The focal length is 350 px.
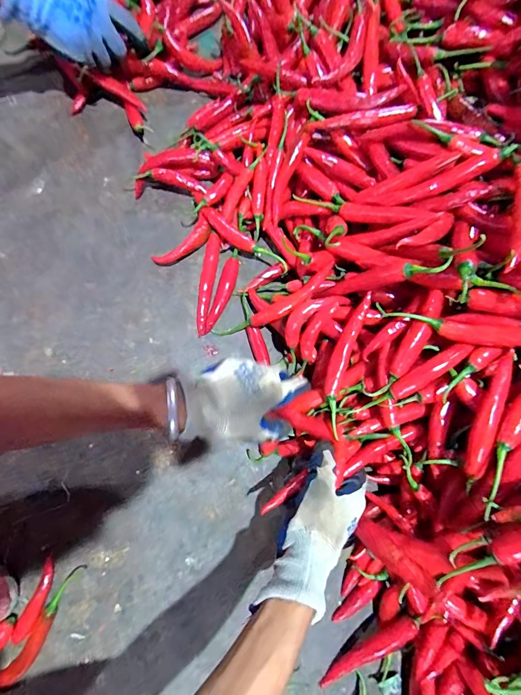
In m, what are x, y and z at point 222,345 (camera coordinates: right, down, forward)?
(-0.049, -0.003, 0.456)

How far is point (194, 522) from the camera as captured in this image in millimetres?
415

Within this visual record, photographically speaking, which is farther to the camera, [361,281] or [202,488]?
[202,488]

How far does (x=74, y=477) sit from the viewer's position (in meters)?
0.416

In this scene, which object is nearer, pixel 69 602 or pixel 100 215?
pixel 69 602

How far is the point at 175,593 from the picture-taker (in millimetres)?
398

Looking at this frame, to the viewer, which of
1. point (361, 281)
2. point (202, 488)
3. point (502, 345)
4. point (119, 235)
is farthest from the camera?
point (119, 235)

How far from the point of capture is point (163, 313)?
459 mm

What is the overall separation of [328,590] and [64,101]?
2.407ft

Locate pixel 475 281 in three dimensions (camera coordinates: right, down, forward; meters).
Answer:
(0.190, -0.058, 0.309)

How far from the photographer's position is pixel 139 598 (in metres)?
0.396

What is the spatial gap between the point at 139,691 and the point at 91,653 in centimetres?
6.5

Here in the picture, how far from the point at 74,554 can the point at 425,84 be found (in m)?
0.651

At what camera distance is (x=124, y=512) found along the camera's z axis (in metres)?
0.414

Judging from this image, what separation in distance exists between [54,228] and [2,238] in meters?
0.067

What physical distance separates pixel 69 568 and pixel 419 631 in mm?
386

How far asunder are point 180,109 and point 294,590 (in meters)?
0.606

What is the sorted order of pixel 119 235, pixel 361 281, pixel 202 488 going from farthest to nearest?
1. pixel 119 235
2. pixel 202 488
3. pixel 361 281

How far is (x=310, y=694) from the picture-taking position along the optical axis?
1.266 ft

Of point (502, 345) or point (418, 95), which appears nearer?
point (502, 345)

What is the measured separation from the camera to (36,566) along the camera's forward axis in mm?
394

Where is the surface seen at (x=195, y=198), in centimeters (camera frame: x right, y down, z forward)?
(-8.9, -20.2, 47.9)

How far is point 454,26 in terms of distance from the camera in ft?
1.314
